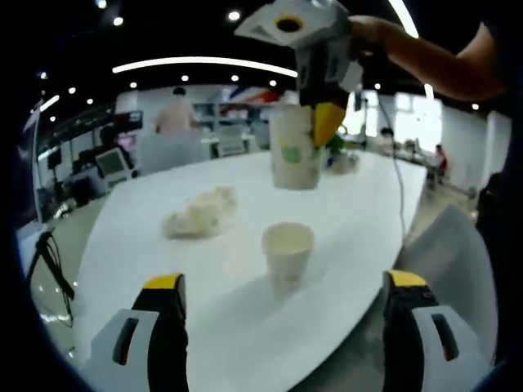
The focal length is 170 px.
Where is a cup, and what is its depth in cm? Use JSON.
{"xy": [288, 241], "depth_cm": 25.1}
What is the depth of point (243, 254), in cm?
32.4
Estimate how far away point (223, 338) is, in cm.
16.4
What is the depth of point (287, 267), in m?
0.214
